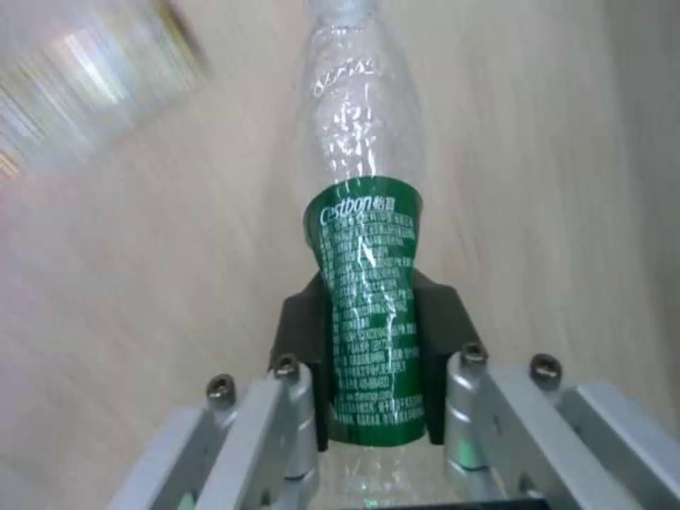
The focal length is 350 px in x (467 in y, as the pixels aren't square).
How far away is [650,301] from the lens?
21.9 cm

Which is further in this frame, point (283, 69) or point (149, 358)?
point (283, 69)

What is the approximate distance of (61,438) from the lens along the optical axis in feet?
0.66

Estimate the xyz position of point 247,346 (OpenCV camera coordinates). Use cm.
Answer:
(-5.7, 4.5, 21.6)

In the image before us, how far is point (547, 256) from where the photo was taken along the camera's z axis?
23.1cm

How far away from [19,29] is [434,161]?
37.3 cm

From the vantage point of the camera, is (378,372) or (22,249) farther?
(22,249)

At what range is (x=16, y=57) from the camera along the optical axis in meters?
0.30

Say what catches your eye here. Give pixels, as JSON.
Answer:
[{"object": "clear bottle", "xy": [365, 283]}]

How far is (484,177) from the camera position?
0.828 feet

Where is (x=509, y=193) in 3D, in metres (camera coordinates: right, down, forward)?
(0.121, -0.030, 0.247)

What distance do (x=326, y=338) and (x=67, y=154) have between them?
27.1 centimetres

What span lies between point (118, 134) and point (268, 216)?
0.14 meters

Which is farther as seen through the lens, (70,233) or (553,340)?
(70,233)

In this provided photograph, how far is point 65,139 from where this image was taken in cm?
27.0

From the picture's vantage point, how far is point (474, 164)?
0.26m

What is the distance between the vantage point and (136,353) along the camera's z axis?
0.21 metres

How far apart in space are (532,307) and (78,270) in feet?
0.98
